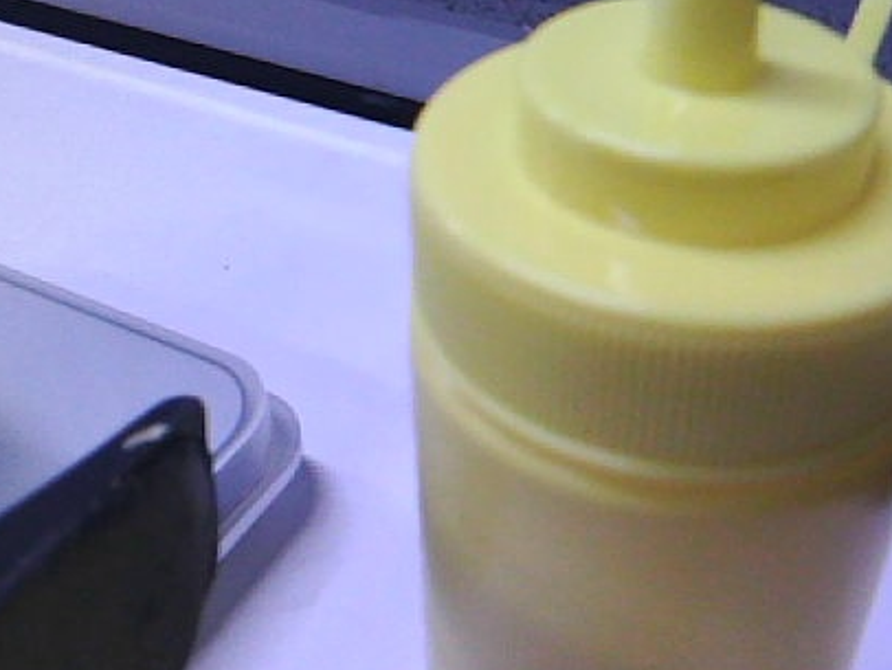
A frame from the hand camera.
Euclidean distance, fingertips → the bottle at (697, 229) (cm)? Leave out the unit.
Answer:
3.5
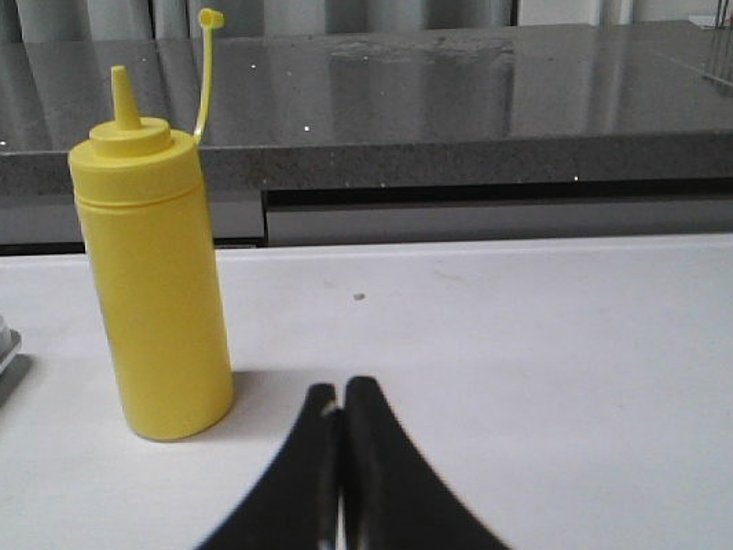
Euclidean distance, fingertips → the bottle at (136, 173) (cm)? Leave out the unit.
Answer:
22.6
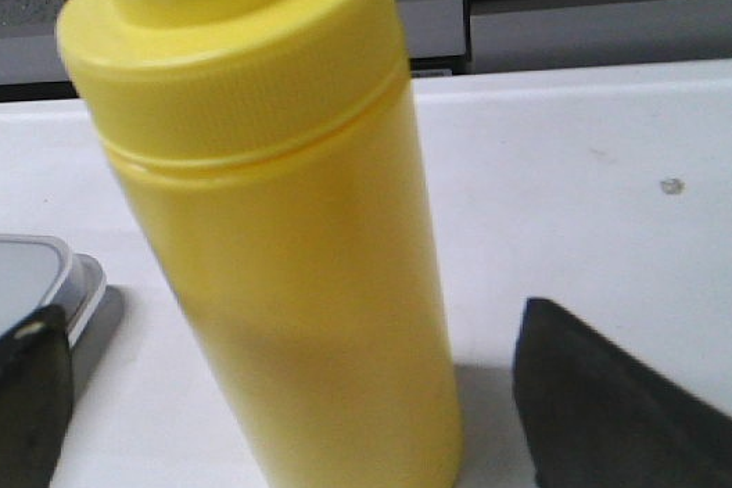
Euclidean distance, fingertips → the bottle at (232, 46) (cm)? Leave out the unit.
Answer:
5.3
